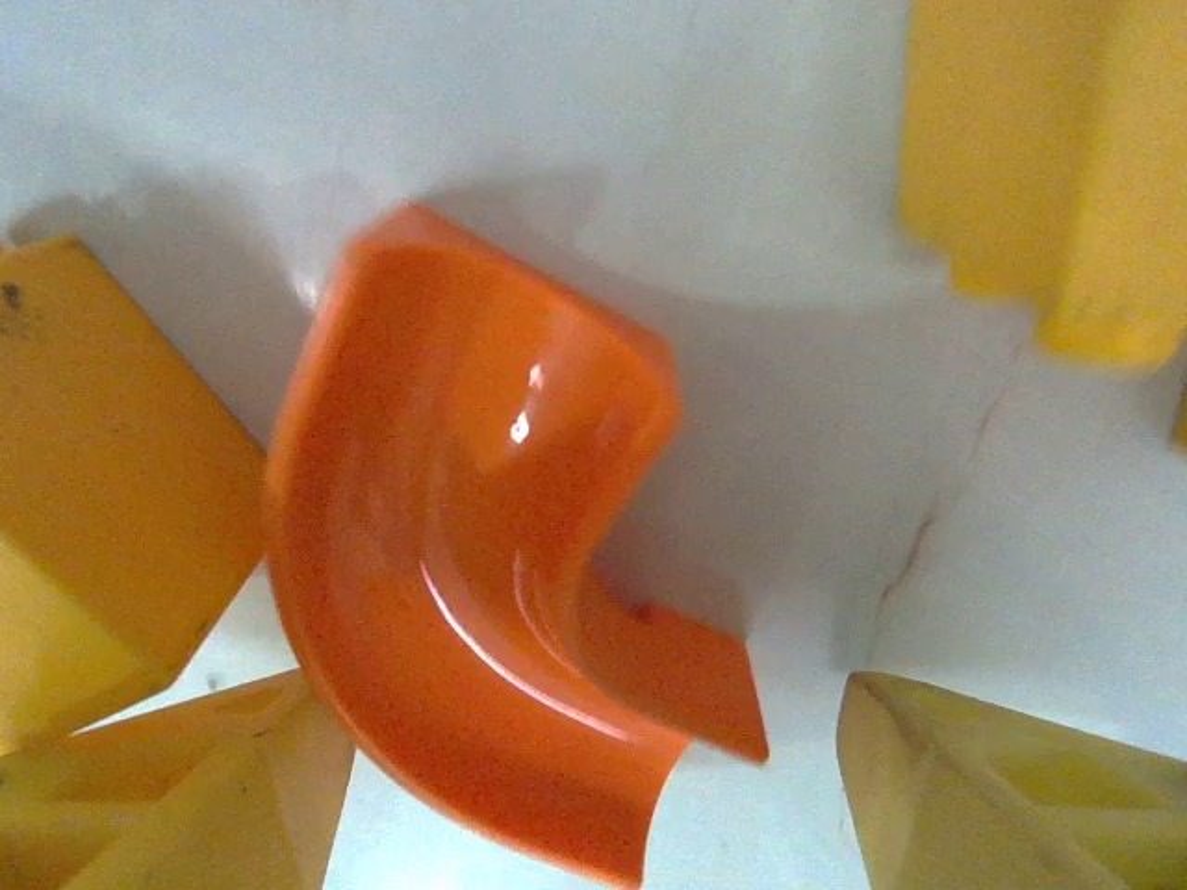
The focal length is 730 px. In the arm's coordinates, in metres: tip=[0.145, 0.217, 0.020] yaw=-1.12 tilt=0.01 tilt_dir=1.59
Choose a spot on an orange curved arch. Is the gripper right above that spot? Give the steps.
Orange curved arch: pixel (485, 594)
Where the gripper would land: (600, 702)
Offset right in the image ≈ -0.013 m
Offset up in the image ≈ 0.019 m
Image right, in the arm's axes = (cos(yaw), sin(yaw)) = (cos(-1.12), sin(-1.12)) = (0.436, -0.900)
Image up, in the arm's axes = (-sin(yaw), cos(yaw)) = (0.900, 0.436)
Move = offset right × image right + offset up × image up = -0.013 × (0.436, -0.900) + 0.019 × (0.900, 0.436) = (0.011, 0.020) m
Target = tip + move = (0.145, 0.217) + (0.011, 0.020) = (0.156, 0.237) m
Length of the move = √(0.011² + 0.020²) = 0.023 m
Lined up (within 0.02 m)? 0.023 ≥ 0.02, so no
